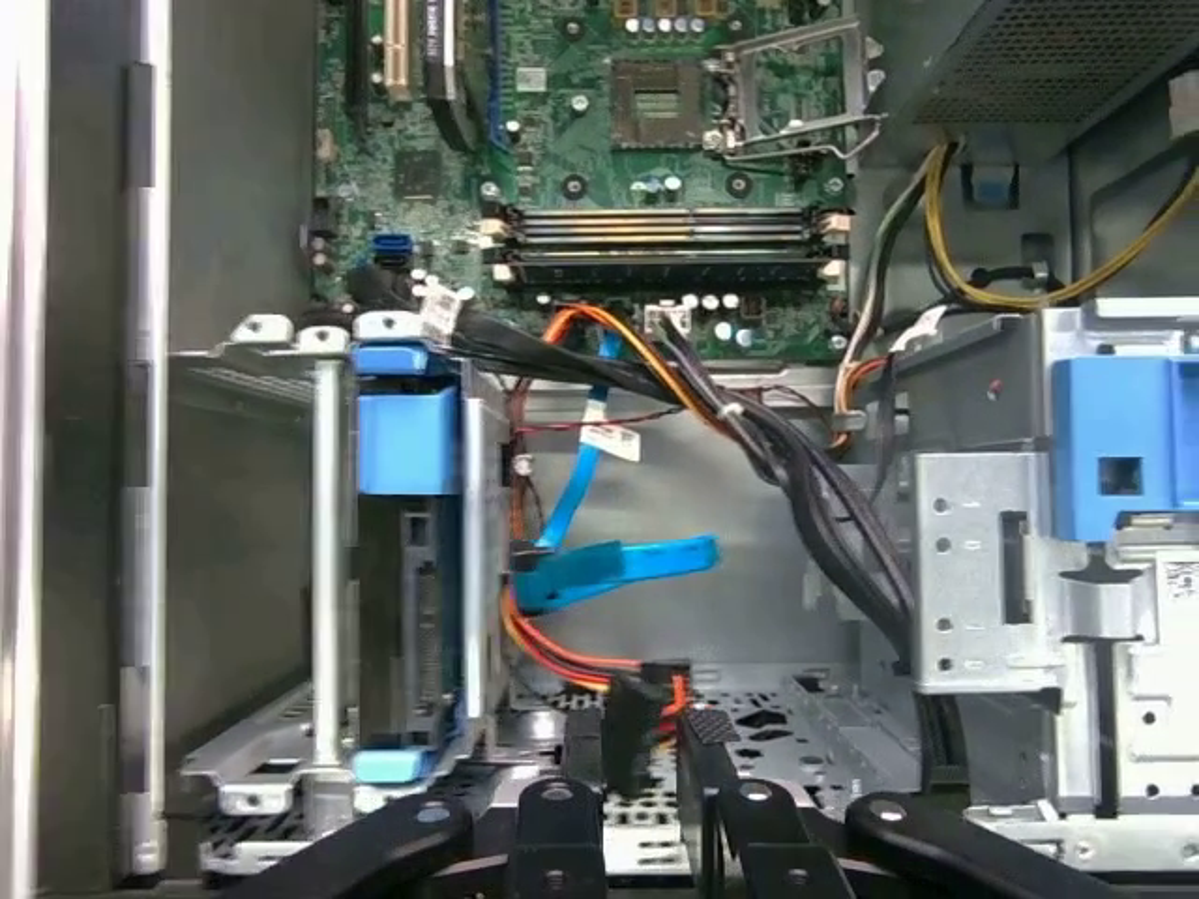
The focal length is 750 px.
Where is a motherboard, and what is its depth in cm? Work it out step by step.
Location: (538, 154)
Edge pixels: (317, 181), (851, 181)
Size in pixels = 851 - 317 = 534 px
Physical size ≈ 24.3 cm
Depth = focal length · physical size / size in pixels = 750 · 24.3 / 534 = 34.1 cm
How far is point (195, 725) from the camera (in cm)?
21.7
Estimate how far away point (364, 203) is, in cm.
33.9
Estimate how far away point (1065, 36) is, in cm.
24.8
